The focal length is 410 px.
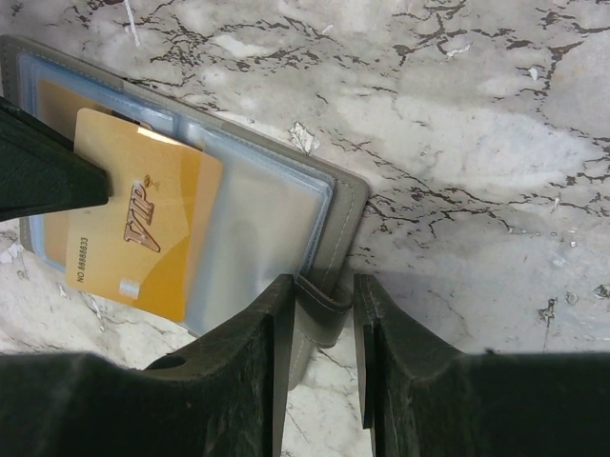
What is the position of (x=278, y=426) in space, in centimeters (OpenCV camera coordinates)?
(-0.7, 5.3, 11.1)

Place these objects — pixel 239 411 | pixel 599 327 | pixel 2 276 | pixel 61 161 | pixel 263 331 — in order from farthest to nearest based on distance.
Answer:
pixel 2 276, pixel 61 161, pixel 599 327, pixel 263 331, pixel 239 411

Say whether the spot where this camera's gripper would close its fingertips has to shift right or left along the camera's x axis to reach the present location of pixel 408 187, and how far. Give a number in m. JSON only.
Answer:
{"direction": "right", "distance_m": 0.026}

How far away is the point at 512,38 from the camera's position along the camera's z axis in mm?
105

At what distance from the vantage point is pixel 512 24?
0.104 m

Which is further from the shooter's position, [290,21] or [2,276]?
[2,276]

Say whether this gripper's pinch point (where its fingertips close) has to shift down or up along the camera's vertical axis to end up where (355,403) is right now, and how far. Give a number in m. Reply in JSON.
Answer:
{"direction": "down", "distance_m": 0.057}

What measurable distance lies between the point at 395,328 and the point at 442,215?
55mm

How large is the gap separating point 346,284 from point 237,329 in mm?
68

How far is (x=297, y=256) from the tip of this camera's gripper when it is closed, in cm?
1.4

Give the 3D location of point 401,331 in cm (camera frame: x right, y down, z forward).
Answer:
(2.1, 2.3, 8.8)

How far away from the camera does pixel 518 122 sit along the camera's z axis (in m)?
0.112

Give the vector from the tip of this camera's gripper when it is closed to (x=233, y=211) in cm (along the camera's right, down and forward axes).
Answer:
(-3.4, -2.6, 1.1)

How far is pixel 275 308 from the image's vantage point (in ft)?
0.351

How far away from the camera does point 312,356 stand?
178 millimetres

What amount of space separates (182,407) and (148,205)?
0.131m

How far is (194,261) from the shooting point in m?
0.175

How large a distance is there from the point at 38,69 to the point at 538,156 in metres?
0.192

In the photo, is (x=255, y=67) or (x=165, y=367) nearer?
(x=165, y=367)

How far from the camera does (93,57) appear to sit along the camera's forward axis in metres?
0.167

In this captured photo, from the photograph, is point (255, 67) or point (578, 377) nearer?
point (578, 377)

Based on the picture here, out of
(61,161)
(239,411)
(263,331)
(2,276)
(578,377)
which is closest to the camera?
(578,377)

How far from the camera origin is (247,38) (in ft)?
0.451

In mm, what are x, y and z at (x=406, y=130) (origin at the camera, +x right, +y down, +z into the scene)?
(32, -30, 126)

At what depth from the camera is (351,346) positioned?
167 millimetres

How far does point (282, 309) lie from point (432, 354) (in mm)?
50

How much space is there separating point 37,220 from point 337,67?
0.162 meters
